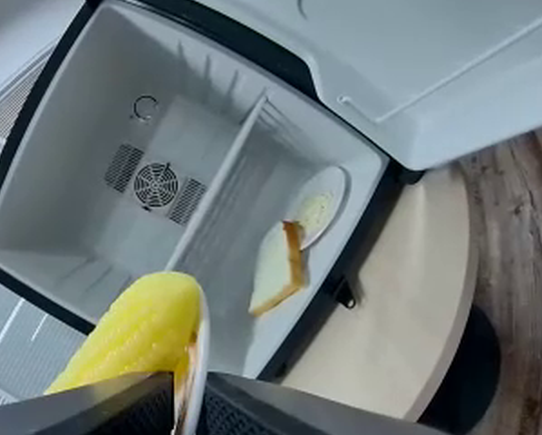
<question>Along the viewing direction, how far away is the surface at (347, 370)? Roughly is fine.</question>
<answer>29 centimetres.</answer>
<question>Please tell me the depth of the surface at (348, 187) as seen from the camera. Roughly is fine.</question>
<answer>38 centimetres.</answer>
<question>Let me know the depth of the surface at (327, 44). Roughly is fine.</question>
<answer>24 centimetres.</answer>
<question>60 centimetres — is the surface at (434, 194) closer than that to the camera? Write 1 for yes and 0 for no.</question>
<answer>1</answer>
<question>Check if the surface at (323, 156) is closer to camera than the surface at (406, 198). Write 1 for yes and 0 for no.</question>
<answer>0</answer>
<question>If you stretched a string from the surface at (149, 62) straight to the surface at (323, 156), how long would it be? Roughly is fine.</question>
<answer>30 centimetres.</answer>
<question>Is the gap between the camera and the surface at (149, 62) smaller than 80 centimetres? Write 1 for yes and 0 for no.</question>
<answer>1</answer>
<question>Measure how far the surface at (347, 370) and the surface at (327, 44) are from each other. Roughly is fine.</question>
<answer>32 centimetres.</answer>
